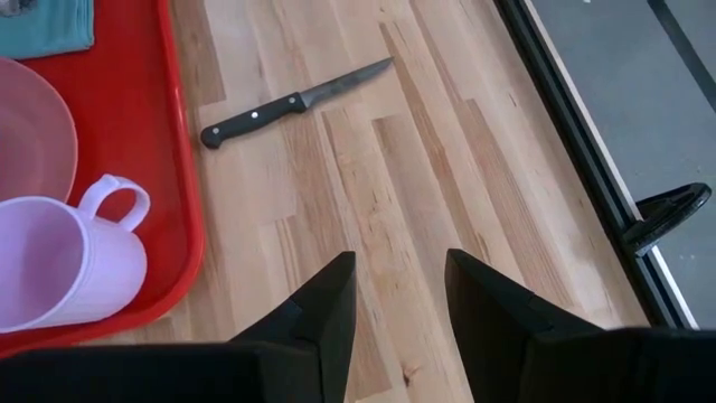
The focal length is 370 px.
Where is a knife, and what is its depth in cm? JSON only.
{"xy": [297, 102], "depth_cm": 36.1}
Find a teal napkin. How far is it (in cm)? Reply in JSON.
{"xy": [50, 31], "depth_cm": 37.2}
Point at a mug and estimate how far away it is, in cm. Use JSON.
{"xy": [65, 261], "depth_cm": 29.2}
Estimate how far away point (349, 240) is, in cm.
33.6
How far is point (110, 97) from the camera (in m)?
0.361
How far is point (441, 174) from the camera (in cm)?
35.9
